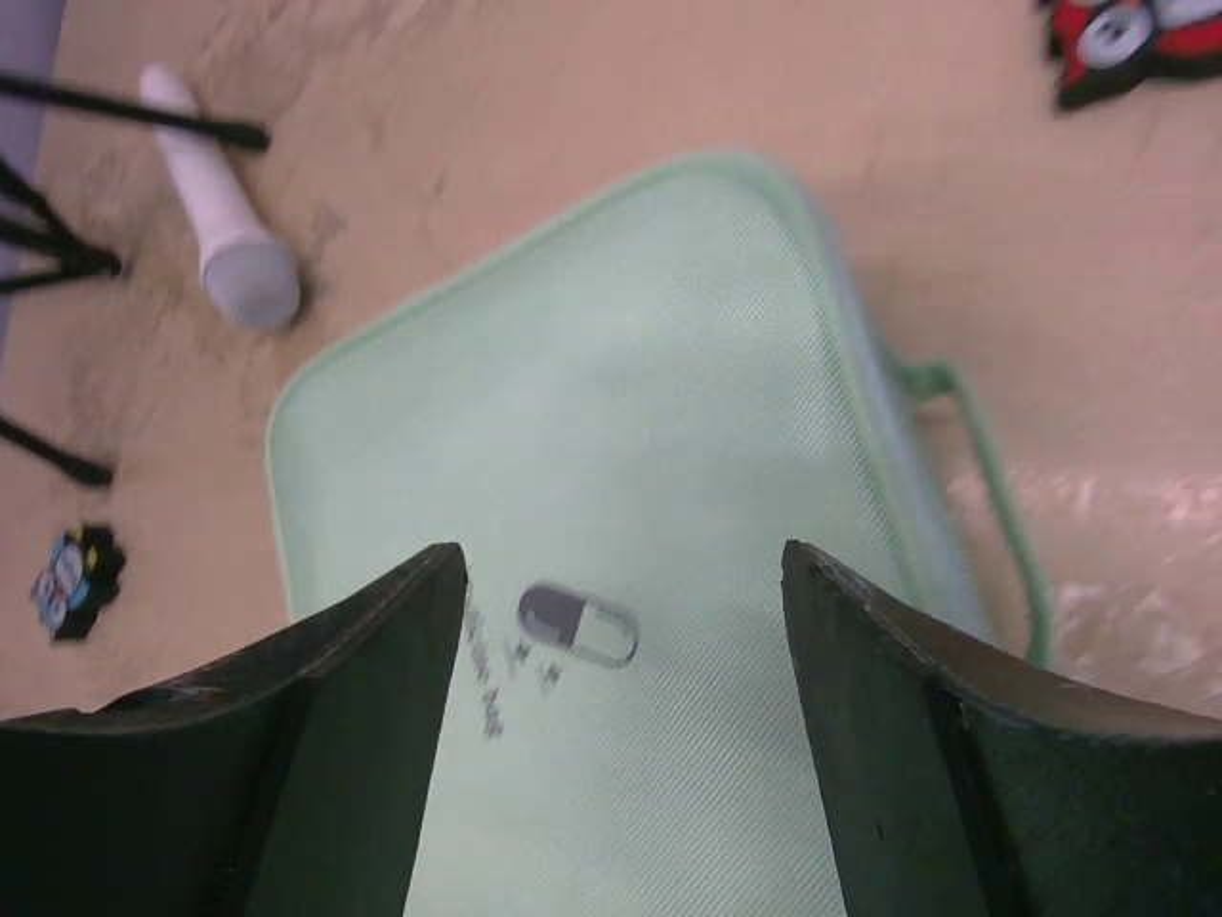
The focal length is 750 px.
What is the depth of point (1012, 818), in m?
0.062
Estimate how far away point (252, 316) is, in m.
0.399
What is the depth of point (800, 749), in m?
0.184
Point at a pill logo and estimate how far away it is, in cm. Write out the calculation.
Pixel: (592, 629)
Edge pixels: (569, 652), (588, 596)
Size in the image = √((588 − 569)² + (652 − 596)²) = 59 px
Actual size ≈ 1.7 cm
Depth = focal length × actual size / size in the image = 750 × 1.7 / 59 = 21.6 cm
